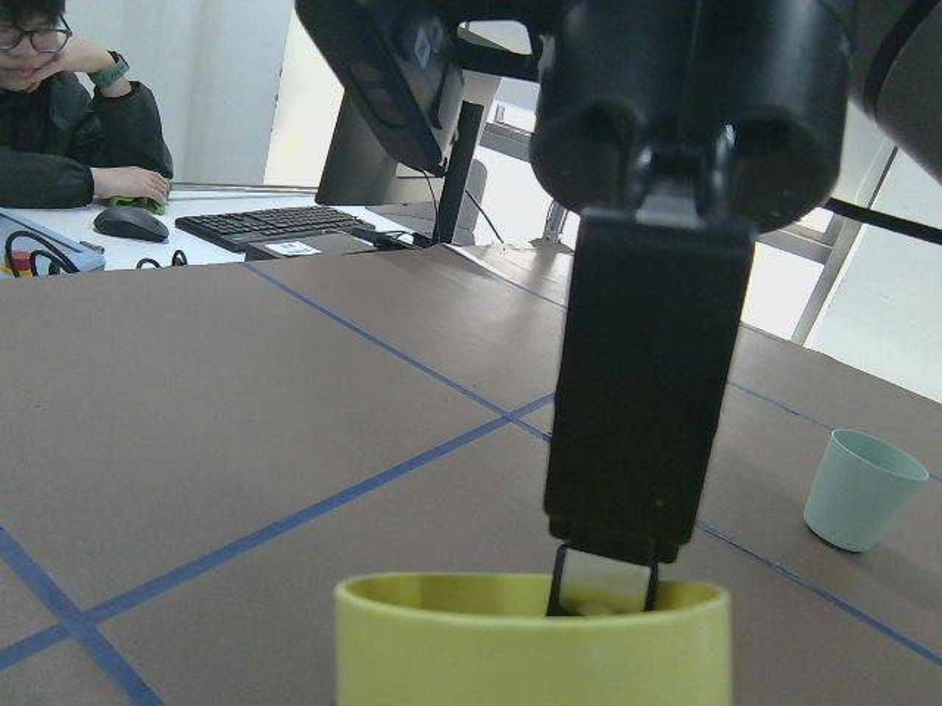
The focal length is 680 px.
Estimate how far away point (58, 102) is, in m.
1.25
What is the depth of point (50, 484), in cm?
39.8
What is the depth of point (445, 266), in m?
1.04
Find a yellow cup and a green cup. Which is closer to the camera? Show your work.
Yellow cup: at (423, 639), depth: about 11.1 cm
Green cup: at (869, 478), depth: about 55.2 cm
Compare the depths: 11.1 < 55.2
Closer: yellow cup
